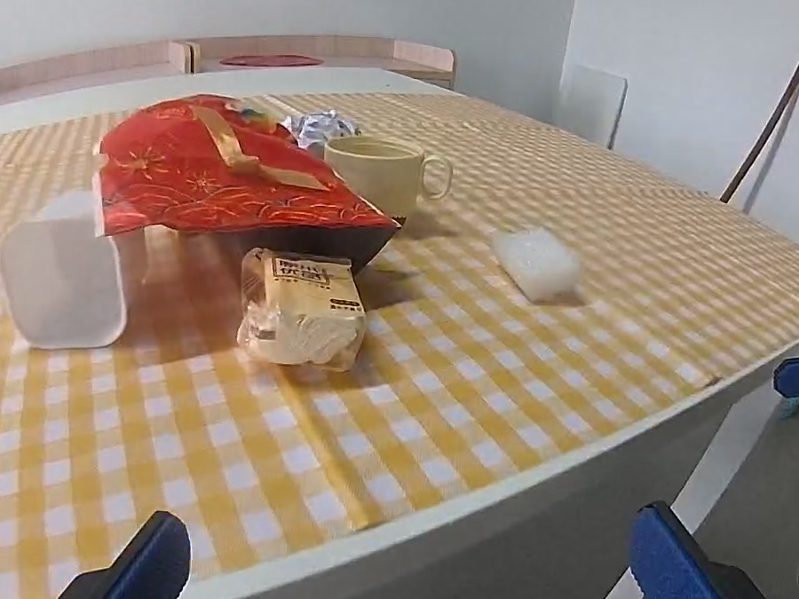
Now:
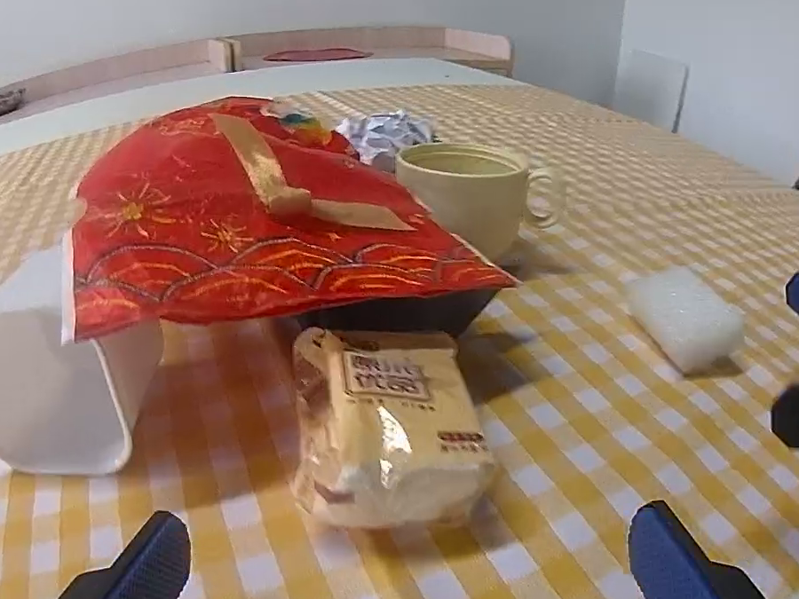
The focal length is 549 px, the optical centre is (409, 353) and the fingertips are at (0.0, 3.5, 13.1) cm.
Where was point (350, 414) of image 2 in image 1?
[275, 287]
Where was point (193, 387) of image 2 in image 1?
[167, 296]
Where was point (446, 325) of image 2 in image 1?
[348, 255]
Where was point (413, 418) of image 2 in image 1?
[315, 291]
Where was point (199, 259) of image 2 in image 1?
[184, 195]
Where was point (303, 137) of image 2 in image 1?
[255, 126]
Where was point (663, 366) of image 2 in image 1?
[516, 295]
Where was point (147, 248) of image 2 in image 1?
[151, 185]
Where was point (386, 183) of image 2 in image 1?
[313, 160]
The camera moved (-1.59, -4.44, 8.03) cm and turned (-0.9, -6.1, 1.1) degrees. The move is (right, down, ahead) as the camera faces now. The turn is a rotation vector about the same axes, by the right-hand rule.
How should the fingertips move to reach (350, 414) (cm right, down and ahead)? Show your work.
Same point in image 1: (275, 287)
Lens distortion: small
With the camera's turn undone = (275, 287) rotated by (0.9, 6.1, -1.1) degrees = (334, 282)
Disparity in y = 282 − 414 = -132 px
Pixels from centre = 282 − 353 = -71 px
Depth = (focal length × move down − pixels from centre × move ahead) / disparity = (549 × (-4.44) − (-71) × 8.03) / (-132) = (-2437.56 − (-570.13)) / (-132) = -1867.43 / (-132) = 14.1 cm
Right of the camera = (x − centre x) × depth / focal length = (350 − 409) × 14.1 / 549 = -1.5 cm
Down from the camera = (y − centre y) × depth / focal length = (414 − 353) × 14.1 / 549 = 1.6 cm
From the fingertips = (right, down, depth) − fingertips = (-1.5, 1.6, 14.1) − (0.0, 3.5, 13.1) = (-1.5, -1.9, 1.0) cm
Is that point where the fingertips would close? no
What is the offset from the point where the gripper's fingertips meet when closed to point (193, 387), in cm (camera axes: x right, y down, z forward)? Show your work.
Same point in image 1: (167, 296)
Lens distortion: too large to triangulate
Depth by eye ≈ 19.6 cm
Right of the camera ≈ -8.2 cm
Down from the camera ≈ 1.3 cm
From the fingertips = (right, down, depth) − fingertips = (-8.2, 1.3, 19.6) − (0.0, 3.5, 13.1) = (-8.2, -2.2, 6.5) cm
Is that point where the fingertips would close? no
